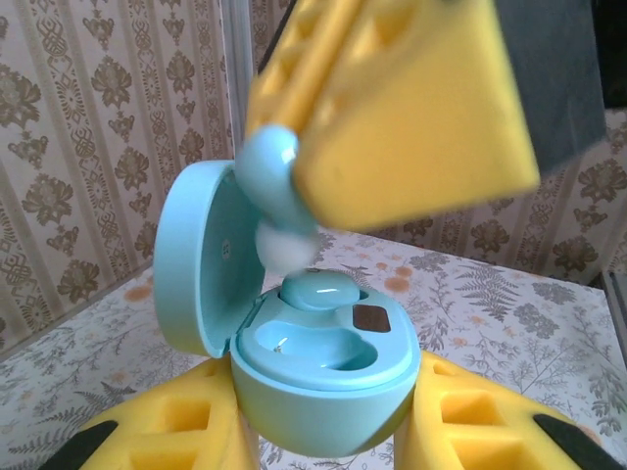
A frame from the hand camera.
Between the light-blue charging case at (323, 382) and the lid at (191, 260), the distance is 3.1 centimeters.
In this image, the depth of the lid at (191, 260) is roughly 6.5 centimeters.
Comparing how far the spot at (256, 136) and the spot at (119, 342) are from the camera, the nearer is the spot at (256, 136).
